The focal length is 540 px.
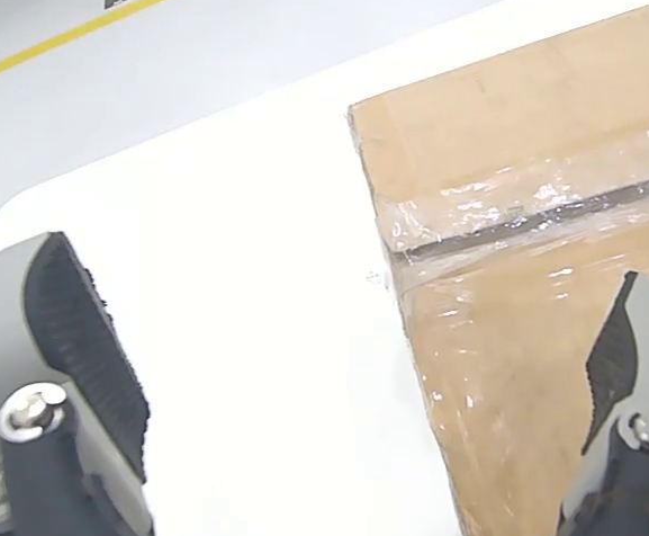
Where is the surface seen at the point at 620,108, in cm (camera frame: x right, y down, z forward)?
(13.9, -7.5, 24.1)

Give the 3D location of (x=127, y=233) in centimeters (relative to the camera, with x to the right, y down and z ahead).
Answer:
(-19.8, -3.5, 55.0)

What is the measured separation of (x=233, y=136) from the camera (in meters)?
0.581

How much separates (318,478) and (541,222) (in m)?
0.238

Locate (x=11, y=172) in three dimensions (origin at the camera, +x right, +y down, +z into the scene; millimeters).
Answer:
(-1030, -313, 1789)

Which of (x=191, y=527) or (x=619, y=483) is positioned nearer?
(x=619, y=483)

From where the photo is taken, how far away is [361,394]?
1.278 feet

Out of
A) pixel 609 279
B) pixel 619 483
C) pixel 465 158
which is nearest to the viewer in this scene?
pixel 619 483

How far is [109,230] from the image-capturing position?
0.560 meters

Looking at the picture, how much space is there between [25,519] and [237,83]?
68.36 inches

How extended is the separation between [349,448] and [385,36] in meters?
1.487

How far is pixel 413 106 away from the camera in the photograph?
0.937 feet

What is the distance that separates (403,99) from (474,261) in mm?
120

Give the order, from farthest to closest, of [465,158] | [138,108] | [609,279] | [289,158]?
[138,108] > [289,158] > [465,158] > [609,279]

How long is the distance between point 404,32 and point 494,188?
1.517 metres

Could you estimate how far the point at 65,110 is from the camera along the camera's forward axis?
188.8 centimetres

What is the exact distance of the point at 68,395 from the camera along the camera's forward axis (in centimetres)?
8.9

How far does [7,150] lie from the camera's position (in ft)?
6.128

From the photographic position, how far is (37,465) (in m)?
0.079

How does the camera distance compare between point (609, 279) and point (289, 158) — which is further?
point (289, 158)

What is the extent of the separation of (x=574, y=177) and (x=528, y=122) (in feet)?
0.135

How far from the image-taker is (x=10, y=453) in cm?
8.0
